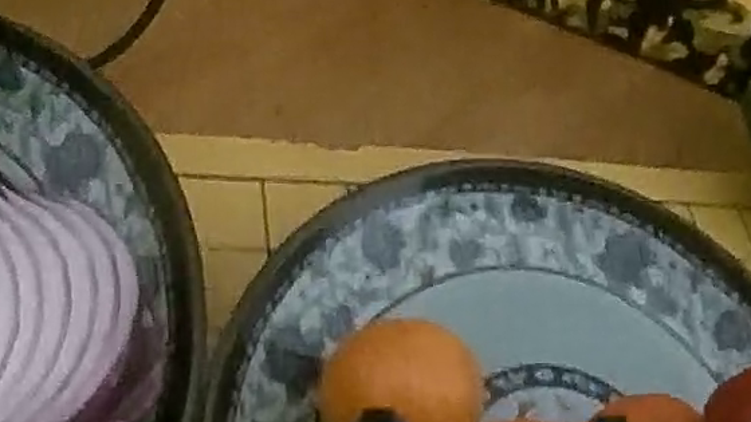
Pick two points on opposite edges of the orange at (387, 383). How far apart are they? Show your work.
Real size ≈ 3.3 cm
Edge pixels: (326, 362), (479, 415)
Apparent size = √((479 − 326)² + (415 − 362)²) = 162 px
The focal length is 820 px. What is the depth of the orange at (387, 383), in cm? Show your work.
Distance from the camera = focal length × real size ÷ apparent size = 820 × 3.3 ÷ 162 = 16.7 cm
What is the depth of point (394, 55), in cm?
26.9
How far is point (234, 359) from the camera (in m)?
0.162
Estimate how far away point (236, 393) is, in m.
0.161
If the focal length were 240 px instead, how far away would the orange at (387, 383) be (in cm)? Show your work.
Distance from the camera = focal length × real size ÷ apparent size = 240 × 3.3 ÷ 162 = 4.9 cm
